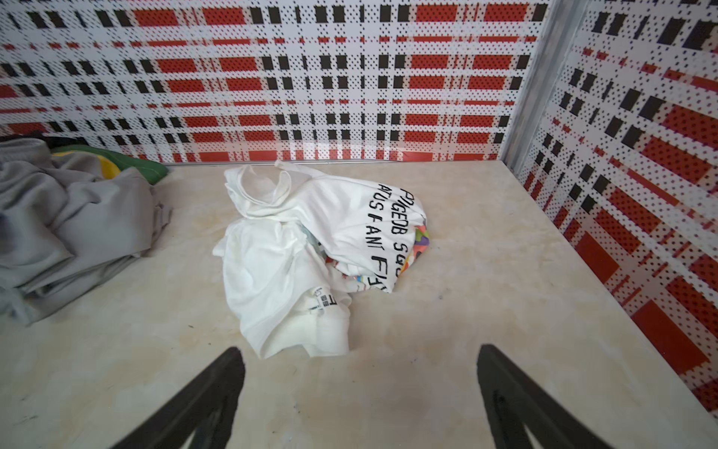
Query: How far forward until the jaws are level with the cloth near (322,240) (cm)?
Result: About 18.2 centimetres
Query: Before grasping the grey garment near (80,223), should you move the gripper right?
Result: Nope
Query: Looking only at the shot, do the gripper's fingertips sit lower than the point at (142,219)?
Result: Yep
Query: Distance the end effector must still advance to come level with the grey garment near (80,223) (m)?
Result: About 0.215 metres
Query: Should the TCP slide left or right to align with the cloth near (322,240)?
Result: Left
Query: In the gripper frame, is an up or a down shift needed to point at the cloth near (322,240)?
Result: Down
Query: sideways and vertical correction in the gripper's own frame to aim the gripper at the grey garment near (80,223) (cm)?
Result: 34.4 centimetres to the left; 5.6 centimetres down
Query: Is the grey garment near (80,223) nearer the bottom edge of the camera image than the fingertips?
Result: Nope
